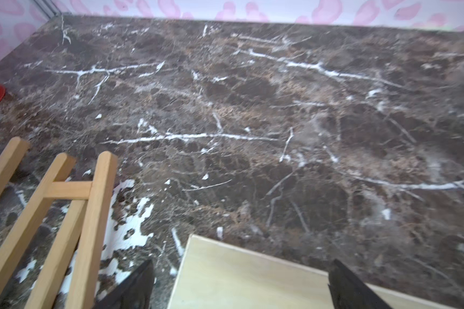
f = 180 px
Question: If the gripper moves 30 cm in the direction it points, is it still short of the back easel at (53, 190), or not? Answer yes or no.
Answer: No.

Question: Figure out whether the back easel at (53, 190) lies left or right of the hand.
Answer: Left.

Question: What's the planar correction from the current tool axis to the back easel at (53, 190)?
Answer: 23.8 cm left, 5.8 cm down.

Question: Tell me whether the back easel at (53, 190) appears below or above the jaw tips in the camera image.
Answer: Above.

